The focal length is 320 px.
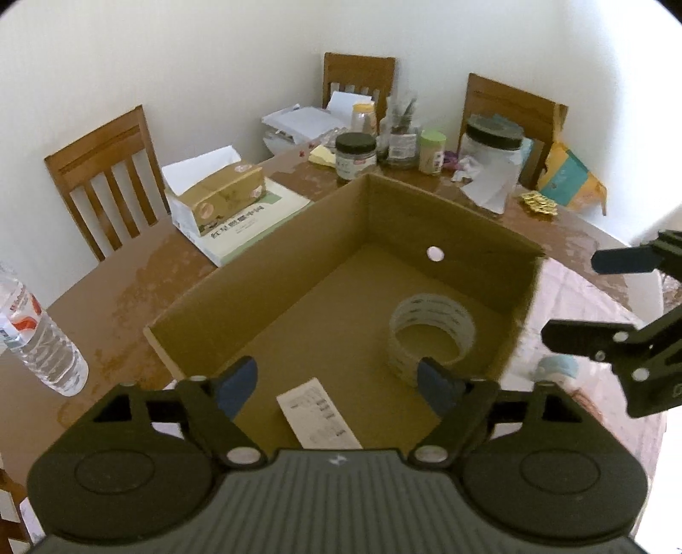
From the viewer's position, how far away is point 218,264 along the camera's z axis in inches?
15.41

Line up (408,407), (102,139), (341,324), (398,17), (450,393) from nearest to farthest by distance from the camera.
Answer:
(450,393) < (408,407) < (341,324) < (102,139) < (398,17)

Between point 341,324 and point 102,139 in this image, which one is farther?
point 102,139

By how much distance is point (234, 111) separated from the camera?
1.075 m

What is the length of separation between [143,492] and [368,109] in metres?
0.698

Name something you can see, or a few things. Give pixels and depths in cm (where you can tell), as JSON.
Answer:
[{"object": "open cardboard box", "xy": [256, 281], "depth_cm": 28.0}, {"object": "water bottle", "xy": [39, 341]}, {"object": "tissue box", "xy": [222, 196], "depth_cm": 40.7}, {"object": "slim white carton", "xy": [320, 414], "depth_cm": 23.8}]

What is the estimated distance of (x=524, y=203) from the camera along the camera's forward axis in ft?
1.586

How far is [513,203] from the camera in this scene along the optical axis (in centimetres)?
48.3

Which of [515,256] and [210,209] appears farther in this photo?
[210,209]

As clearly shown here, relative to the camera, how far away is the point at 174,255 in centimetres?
42.1

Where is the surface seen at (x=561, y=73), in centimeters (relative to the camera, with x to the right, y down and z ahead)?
(71.8, -68.5, 64.7)

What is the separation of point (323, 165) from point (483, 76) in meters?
0.793

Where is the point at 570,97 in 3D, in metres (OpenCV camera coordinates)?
(0.753, -0.612, 0.678)

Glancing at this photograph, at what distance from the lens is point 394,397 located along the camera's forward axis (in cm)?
26.7

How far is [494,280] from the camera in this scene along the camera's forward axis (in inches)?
12.15

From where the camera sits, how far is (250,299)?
0.284 meters

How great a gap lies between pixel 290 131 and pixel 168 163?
468 mm

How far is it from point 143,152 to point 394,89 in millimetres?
1010
